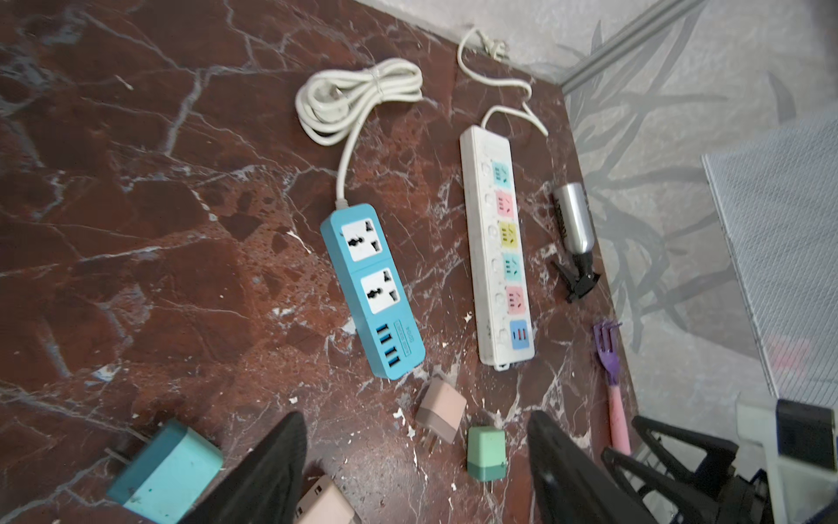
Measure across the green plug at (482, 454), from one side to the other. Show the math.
Physical size ≈ 4.5 cm
Endpoints: (467, 454), (505, 454)
Apparent size = 505 - 467 = 38 px
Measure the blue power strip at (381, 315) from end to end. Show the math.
Physical size ≈ 15.9 cm
Endpoints: (343, 209), (403, 374)
Apparent size = √((403 - 343)² + (374 - 209)²) = 176 px
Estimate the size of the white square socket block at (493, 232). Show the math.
Physical size ≈ 30.5 cm
Endpoints: (482, 128), (508, 366)
Apparent size = √((508 - 482)² + (366 - 128)²) = 239 px
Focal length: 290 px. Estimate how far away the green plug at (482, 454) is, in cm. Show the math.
Depth = focal length × physical size / apparent size = 290 × 4.5 / 38 = 34.3 cm
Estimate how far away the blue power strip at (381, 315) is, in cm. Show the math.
Depth = focal length × physical size / apparent size = 290 × 15.9 / 176 = 26.2 cm
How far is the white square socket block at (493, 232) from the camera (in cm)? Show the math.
Depth = focal length × physical size / apparent size = 290 × 30.5 / 239 = 37.0 cm
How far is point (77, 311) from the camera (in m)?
0.194
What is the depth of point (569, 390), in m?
0.474
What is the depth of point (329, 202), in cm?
30.5
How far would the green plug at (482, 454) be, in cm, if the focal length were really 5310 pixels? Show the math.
Depth = focal length × physical size / apparent size = 5310 × 4.5 / 38 = 628.8 cm
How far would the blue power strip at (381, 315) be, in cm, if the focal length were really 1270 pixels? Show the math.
Depth = focal length × physical size / apparent size = 1270 × 15.9 / 176 = 114.7 cm
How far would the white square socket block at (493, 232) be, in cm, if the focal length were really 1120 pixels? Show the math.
Depth = focal length × physical size / apparent size = 1120 × 30.5 / 239 = 142.9 cm
